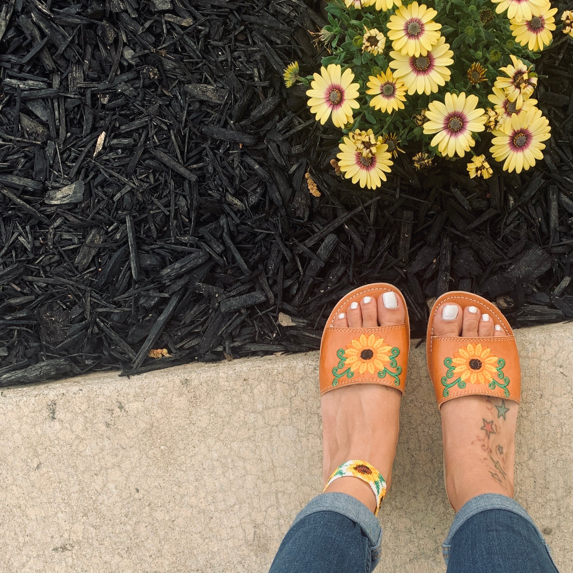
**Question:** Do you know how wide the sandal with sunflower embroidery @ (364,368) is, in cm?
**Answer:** 9.6

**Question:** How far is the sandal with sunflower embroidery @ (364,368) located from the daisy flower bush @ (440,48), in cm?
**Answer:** 33.3

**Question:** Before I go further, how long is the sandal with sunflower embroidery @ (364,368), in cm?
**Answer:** 25.3

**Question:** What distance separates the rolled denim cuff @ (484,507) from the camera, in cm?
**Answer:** 68.2

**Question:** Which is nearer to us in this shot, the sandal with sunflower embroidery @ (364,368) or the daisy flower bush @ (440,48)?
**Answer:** daisy flower bush

